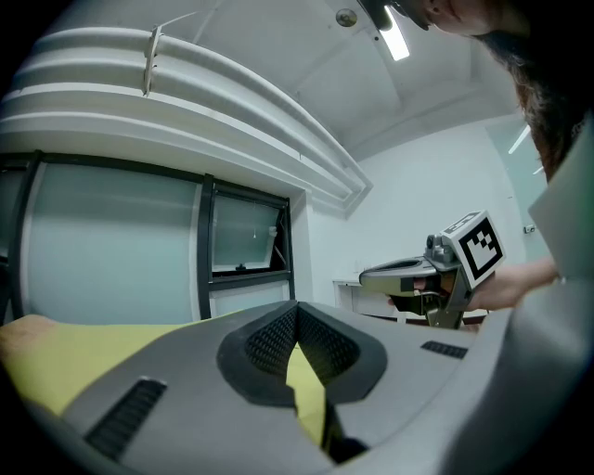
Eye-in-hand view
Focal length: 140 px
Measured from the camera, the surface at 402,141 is 146 cm away.
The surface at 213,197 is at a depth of 101 cm.
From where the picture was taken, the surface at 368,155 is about 184 cm away.
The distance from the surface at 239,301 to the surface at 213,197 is 92 cm.
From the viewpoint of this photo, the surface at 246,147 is 100 cm away.
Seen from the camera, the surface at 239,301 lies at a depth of 112 cm.
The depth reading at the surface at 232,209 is 129 cm.
